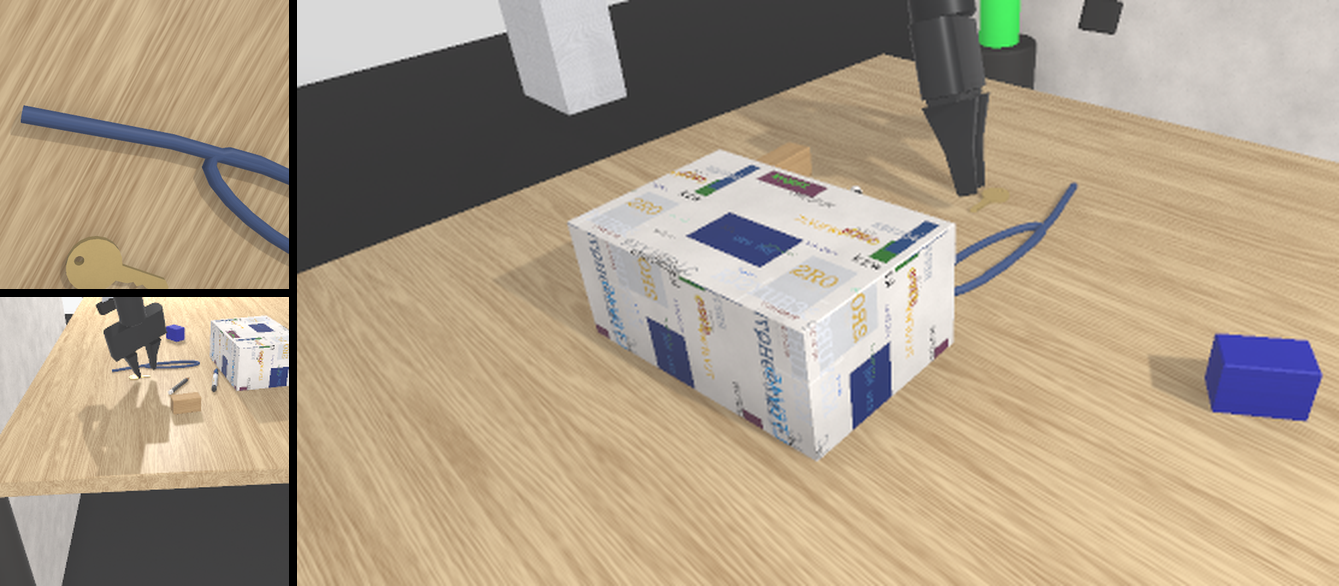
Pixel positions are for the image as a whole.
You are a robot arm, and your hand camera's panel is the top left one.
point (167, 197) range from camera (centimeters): 14.3
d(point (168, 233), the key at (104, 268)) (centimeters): 3.1
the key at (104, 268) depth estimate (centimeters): 13.6
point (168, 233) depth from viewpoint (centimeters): 14.6
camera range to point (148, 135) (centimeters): 13.1
